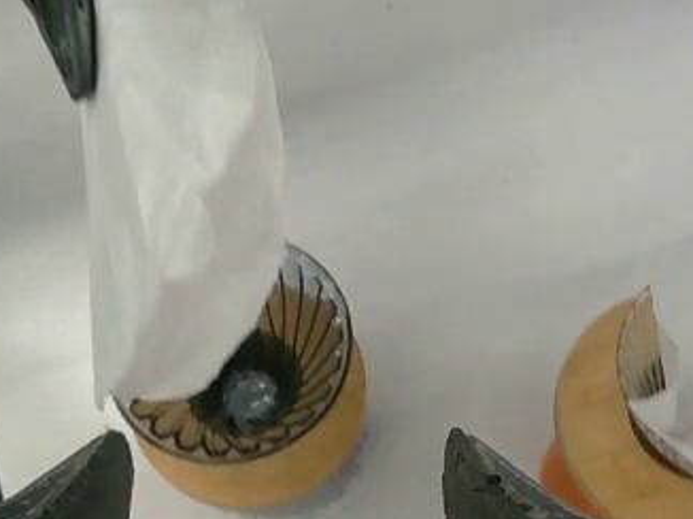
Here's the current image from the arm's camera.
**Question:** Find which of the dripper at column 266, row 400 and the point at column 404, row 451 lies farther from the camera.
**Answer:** the point at column 404, row 451

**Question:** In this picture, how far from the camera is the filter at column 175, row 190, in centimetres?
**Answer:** 15.5 cm

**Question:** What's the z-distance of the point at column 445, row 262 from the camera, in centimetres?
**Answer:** 55.9 cm

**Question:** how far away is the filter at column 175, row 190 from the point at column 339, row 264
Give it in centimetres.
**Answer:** 40.8 cm

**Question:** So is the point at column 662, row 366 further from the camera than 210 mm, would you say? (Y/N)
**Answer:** Y

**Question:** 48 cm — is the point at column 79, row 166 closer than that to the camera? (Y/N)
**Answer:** N

